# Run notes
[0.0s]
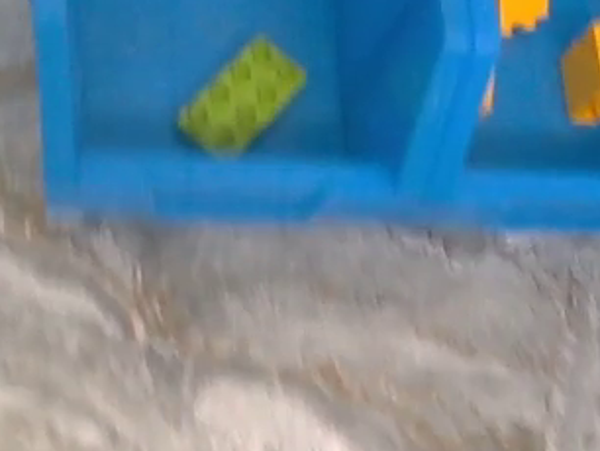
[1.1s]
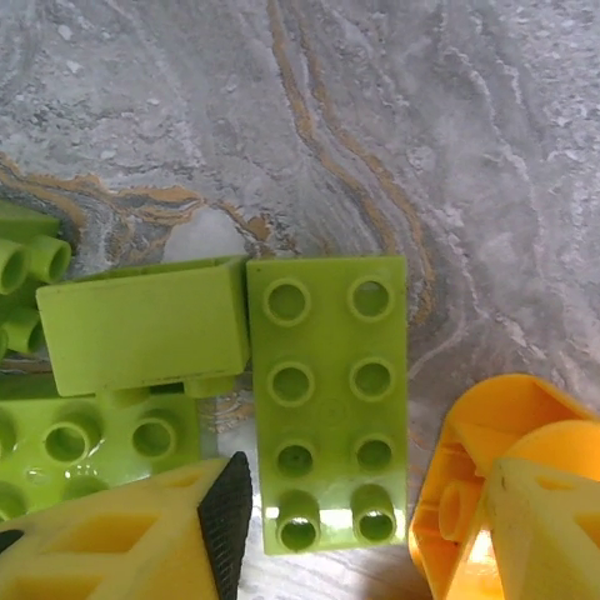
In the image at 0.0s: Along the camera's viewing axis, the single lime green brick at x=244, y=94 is 364 millimetres out.
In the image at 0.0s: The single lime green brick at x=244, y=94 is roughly 35 millimetres across.
